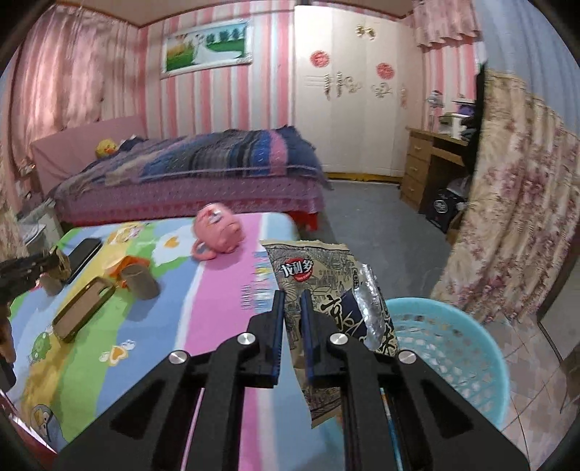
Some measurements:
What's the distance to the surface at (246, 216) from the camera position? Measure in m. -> I'd estimate 0.50 meters.
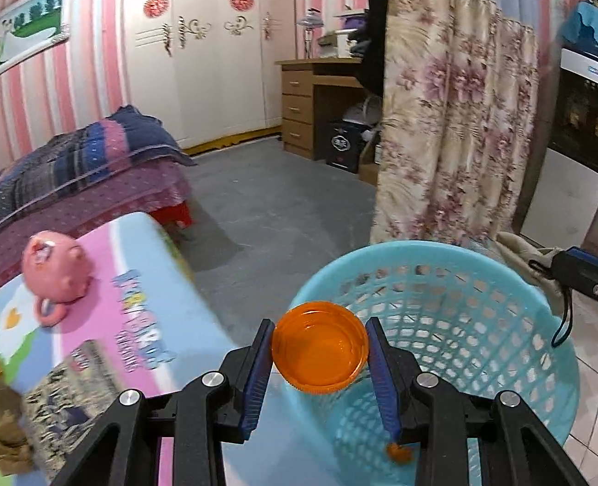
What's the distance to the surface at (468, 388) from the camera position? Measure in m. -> I'd estimate 0.28 meters.
